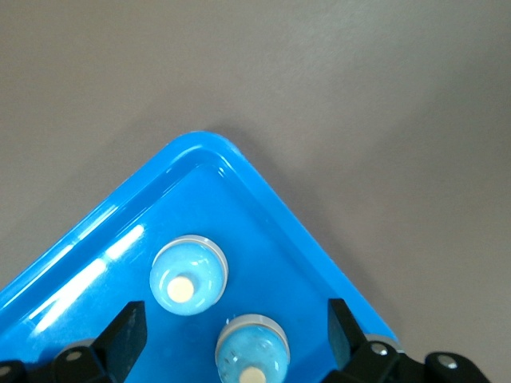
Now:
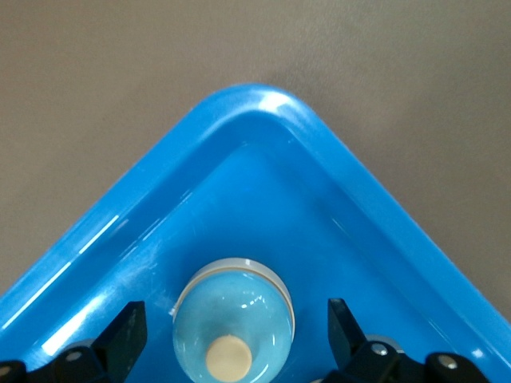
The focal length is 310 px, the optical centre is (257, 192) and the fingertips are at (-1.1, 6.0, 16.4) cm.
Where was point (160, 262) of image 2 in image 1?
[146, 234]
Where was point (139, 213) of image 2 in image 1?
[133, 204]
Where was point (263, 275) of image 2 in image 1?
[209, 246]
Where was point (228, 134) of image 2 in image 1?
[189, 159]
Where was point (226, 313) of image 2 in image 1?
[183, 265]
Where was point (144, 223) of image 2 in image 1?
[137, 210]
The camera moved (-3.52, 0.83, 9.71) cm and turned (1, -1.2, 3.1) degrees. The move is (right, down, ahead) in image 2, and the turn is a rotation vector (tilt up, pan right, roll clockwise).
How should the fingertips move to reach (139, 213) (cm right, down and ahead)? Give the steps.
In image 1: (133, 204)
Lens distortion: small
Corrected for the turn = (133, 204) rotated by (-1, 1.2, -3.1) degrees = (141, 216)
Parallax in y = 216 − 213 = 3 px, too small to triangulate
Depth by eye ≈ 14.5 cm
Right of the camera = (x − centre x) × depth ÷ focal length = (139 − 257) × 14.5 ÷ 310 = -5.5 cm
Down from the camera = (y − centre y) × depth ÷ focal length = (213 − 192) × 14.5 ÷ 310 = 1.0 cm
Offset = (right, down, depth) − fingertips = (-5.5, 1.0, 14.5) − (-1.1, 6.0, 16.4) = (-4.4, -5.0, -1.9) cm
Between the fingers? no
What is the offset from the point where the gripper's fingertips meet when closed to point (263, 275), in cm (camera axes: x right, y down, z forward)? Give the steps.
In image 1: (209, 246)
Lens distortion: small
Corrected for the turn = (209, 246) rotated by (-1, 1.2, -3.1) degrees = (219, 254)
Parallax in x = 219 − 263 = -44 px
Pixels from centre = 219 − 257 = -38 px
Depth = (focal length × move right − pixels from centre × move ahead) ÷ parallax = (310 × (-3.52) − (-38) × 9.71) ÷ (-44) = (-1091.2 − (-368.98)) ÷ (-44) = -722.22 ÷ (-44) = 16.4 cm
Right of the camera = (x − centre x) × depth ÷ focal length = (263 − 257) × 16.4 ÷ 310 = 0.3 cm
Down from the camera = (y − centre y) × depth ÷ focal length = (275 − 192) × 16.4 ÷ 310 = 4.4 cm
Offset = (right, down, depth) − fingertips = (0.3, 4.4, 16.4) − (-1.1, 6.0, 16.4) = (1.4, -1.6, 0.0) cm
Between the fingers? maybe
